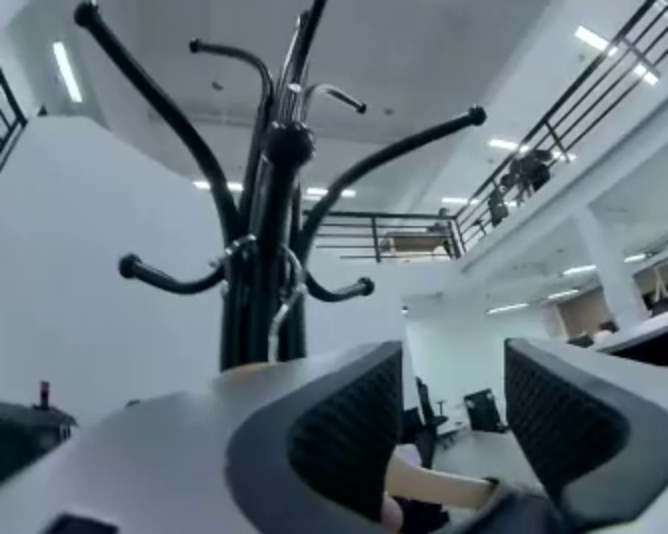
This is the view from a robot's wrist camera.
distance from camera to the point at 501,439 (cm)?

446 cm.

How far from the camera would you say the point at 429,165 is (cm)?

547 cm.

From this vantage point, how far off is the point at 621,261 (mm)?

2087 mm.

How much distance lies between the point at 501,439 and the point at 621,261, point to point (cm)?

382 cm.

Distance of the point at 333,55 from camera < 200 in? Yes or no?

Yes.

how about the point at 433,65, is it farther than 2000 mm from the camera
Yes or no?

Yes.

